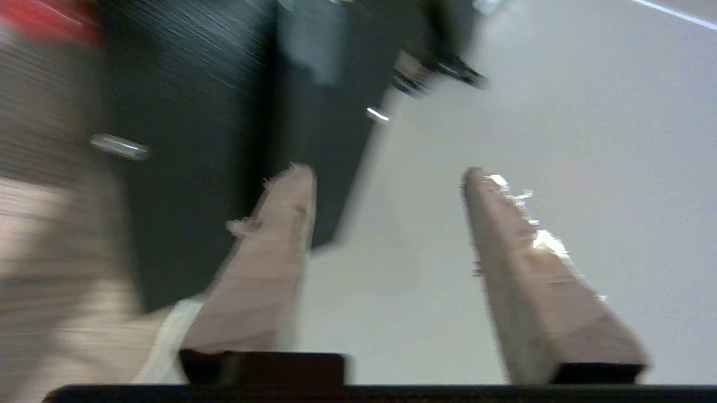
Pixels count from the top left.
1. Is the spot at pixel (348, 126) at a shallower depth than the spot at pixel (288, 64)? Return a boolean.
False
2. Identify the one closer to the camera: the black box near (196, 168) or the spot at pixel (503, 170).
The black box near (196, 168).
3. How far into the scene is the spot at pixel (334, 90), counting from the camera?
8.4 inches.
4. Roughly how much farther back than the spot at pixel (330, 108) is the spot at pixel (637, 44)?
4.6 inches.
5. Distance between the spot at pixel (330, 108) and the spot at pixel (348, 126) please
0.9 inches.
6. Could you estimate how far the spot at pixel (342, 193) is from the camera?
11.2 inches.
